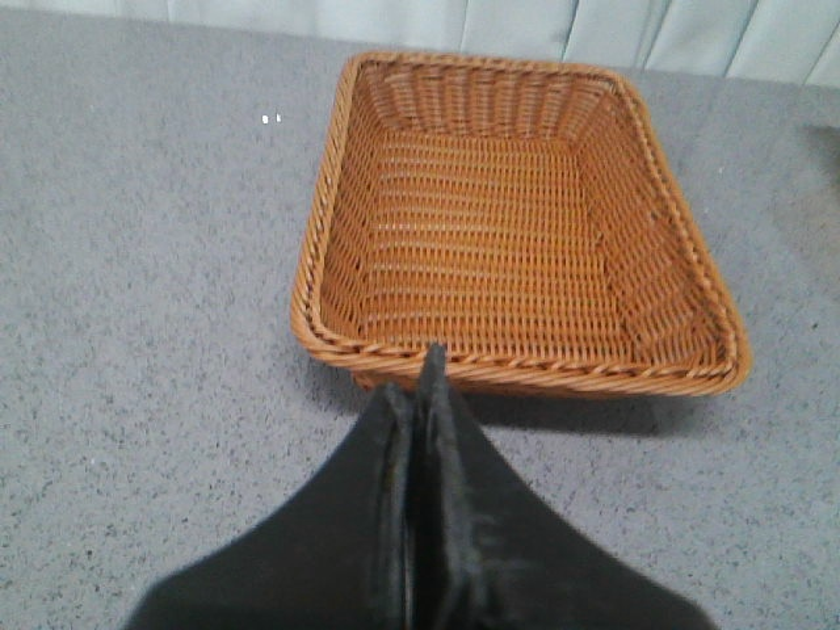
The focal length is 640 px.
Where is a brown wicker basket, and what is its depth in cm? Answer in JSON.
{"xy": [503, 219], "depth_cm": 48.6}
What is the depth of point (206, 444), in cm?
34.7
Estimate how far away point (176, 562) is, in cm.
30.3
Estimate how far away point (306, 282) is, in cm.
34.4
